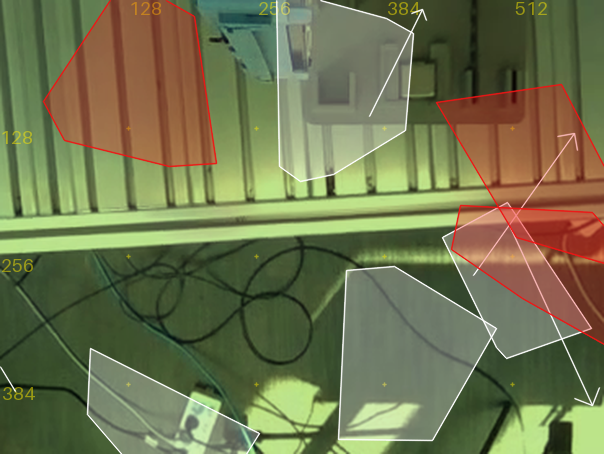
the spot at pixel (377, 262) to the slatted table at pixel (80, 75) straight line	0.981m
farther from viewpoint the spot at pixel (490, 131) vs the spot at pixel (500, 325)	the spot at pixel (500, 325)
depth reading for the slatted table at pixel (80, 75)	0.633m
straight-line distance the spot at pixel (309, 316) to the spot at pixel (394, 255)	0.242m
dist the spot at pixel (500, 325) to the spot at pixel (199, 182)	1.062m
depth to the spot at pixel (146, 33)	0.623m
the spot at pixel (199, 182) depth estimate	0.644m
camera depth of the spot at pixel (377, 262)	1.502m
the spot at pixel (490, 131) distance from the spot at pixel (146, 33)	0.349m
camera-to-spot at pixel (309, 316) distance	1.534m
